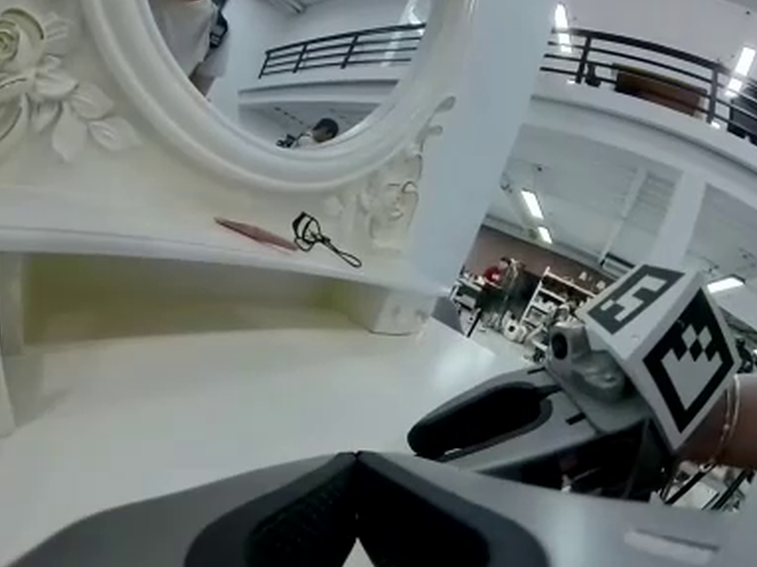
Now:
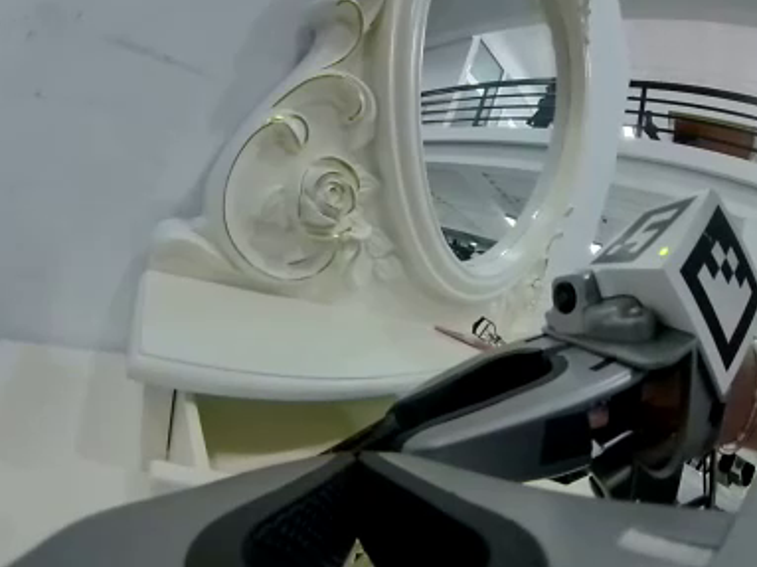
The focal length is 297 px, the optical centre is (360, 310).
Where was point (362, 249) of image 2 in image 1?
[65, 110]
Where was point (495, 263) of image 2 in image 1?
[332, 148]
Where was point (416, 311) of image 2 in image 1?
[177, 194]
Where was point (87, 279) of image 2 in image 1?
out of view
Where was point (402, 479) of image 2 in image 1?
on the gripper
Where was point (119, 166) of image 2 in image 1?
out of view
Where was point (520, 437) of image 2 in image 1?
on the gripper
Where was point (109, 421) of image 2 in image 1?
out of view
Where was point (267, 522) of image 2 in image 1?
on the gripper
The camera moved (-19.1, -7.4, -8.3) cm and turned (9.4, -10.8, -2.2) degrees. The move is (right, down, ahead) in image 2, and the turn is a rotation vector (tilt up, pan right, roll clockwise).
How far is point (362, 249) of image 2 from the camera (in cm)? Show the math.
Match in image 1: (65, 110)
Lens distortion: too large to triangulate
Depth by eye ≈ 29.4 cm
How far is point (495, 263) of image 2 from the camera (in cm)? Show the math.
Match in image 1: (332, 148)
Lens distortion: too large to triangulate
Depth by eye ≈ 48.0 cm
